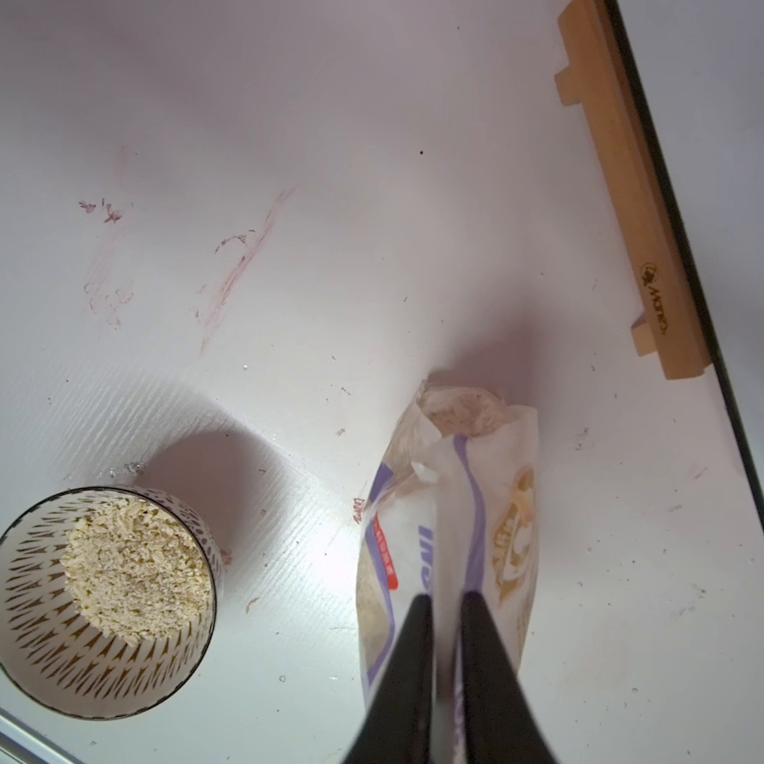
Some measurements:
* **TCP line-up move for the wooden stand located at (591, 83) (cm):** right: 7.5 / up: 11.5
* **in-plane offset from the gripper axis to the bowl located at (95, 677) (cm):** left: 19.1 / down: 15.5
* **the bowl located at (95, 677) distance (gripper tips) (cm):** 25.8
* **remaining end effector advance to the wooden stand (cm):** 19.7
